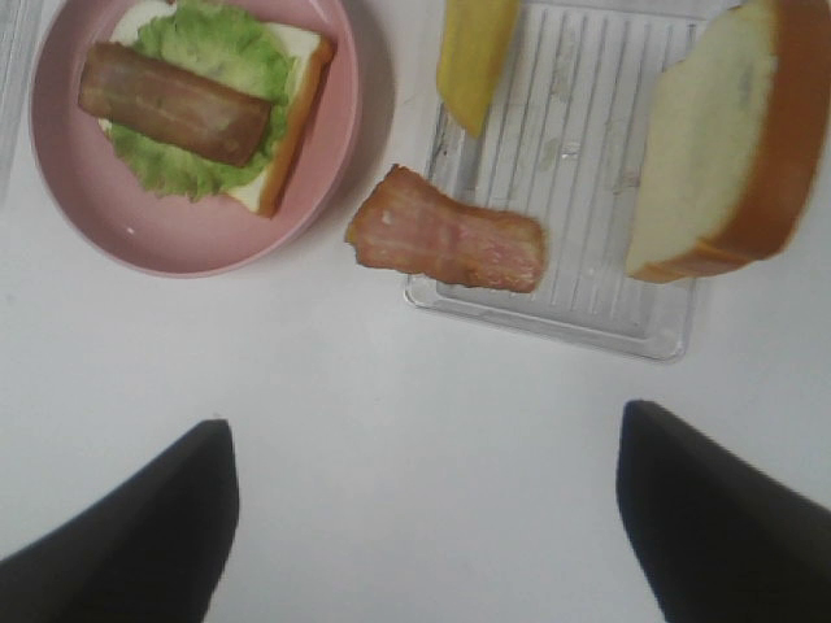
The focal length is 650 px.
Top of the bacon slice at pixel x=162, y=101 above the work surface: 1.3 inches
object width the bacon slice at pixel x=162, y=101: 1.6 inches
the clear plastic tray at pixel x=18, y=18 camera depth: 16.8 inches
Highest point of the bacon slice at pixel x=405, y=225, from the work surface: 3.2 inches
